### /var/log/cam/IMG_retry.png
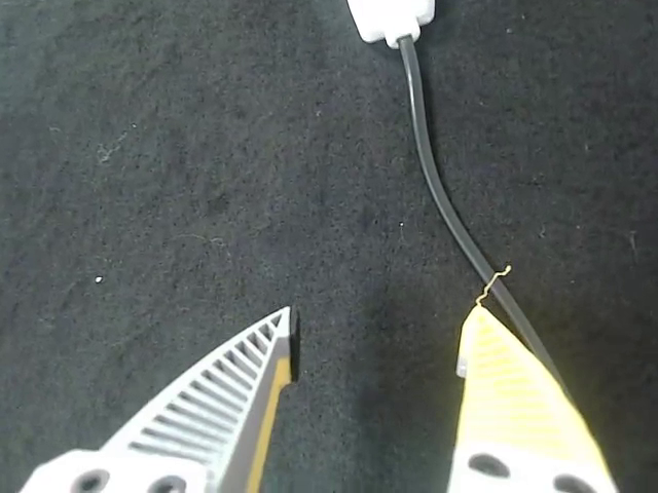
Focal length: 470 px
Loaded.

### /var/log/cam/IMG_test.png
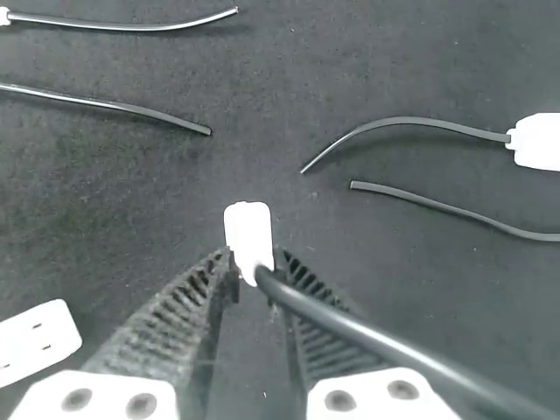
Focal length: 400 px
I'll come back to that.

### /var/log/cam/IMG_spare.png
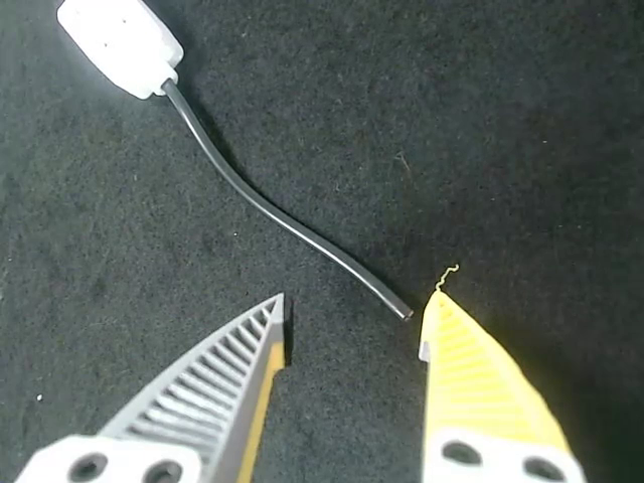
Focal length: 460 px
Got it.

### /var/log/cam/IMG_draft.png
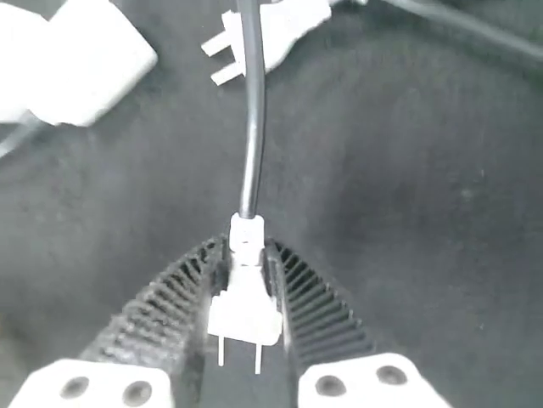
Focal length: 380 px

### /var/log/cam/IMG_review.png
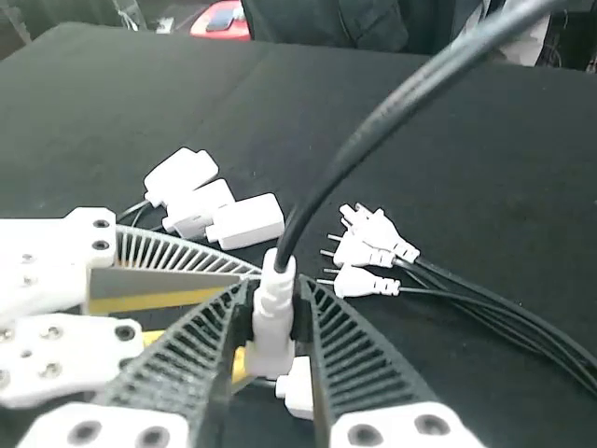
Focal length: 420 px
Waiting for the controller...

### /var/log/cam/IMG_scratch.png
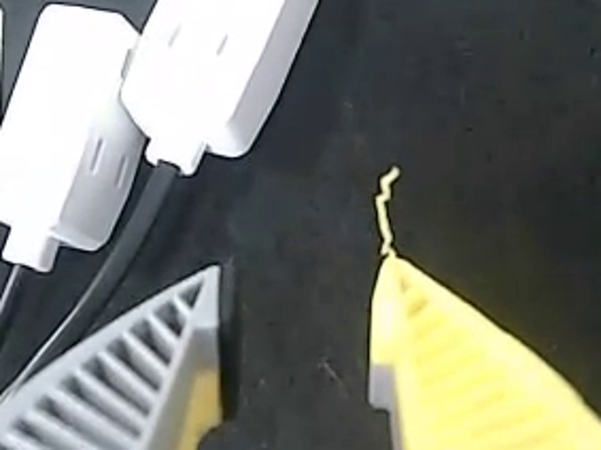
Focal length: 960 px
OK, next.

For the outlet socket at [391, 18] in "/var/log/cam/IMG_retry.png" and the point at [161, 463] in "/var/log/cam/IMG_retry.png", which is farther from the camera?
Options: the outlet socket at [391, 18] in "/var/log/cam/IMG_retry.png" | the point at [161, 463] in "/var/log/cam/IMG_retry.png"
the outlet socket at [391, 18] in "/var/log/cam/IMG_retry.png"
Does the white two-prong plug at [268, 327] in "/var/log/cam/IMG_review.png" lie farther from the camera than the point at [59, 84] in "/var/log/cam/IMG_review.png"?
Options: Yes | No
No
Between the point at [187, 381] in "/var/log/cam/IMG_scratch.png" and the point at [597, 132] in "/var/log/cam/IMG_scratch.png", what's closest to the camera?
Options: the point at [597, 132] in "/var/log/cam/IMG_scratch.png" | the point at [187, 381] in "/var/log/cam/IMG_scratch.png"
the point at [187, 381] in "/var/log/cam/IMG_scratch.png"
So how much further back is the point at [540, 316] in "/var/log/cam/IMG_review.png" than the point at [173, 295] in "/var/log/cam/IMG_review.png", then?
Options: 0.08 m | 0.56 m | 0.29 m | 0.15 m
0.08 m
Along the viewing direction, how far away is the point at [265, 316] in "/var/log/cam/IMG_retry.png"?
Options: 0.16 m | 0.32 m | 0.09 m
0.16 m
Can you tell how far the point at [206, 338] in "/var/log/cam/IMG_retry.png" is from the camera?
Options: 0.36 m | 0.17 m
0.17 m
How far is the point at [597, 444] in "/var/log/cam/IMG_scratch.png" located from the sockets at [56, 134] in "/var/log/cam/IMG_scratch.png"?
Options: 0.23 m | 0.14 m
0.14 m
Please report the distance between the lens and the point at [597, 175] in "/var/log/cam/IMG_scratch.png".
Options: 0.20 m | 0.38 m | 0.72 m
0.20 m
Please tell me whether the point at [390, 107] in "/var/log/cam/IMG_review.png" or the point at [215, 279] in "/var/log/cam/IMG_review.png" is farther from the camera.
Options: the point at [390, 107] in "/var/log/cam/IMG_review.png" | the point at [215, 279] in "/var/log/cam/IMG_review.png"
the point at [215, 279] in "/var/log/cam/IMG_review.png"
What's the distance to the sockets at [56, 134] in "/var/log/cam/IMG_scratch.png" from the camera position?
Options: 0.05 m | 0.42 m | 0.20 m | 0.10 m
0.20 m
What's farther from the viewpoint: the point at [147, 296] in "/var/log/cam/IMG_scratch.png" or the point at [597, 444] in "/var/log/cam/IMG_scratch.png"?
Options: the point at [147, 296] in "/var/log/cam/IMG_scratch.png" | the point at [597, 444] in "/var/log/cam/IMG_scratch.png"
the point at [147, 296] in "/var/log/cam/IMG_scratch.png"
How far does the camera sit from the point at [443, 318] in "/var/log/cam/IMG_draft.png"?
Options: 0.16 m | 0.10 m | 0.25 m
0.16 m
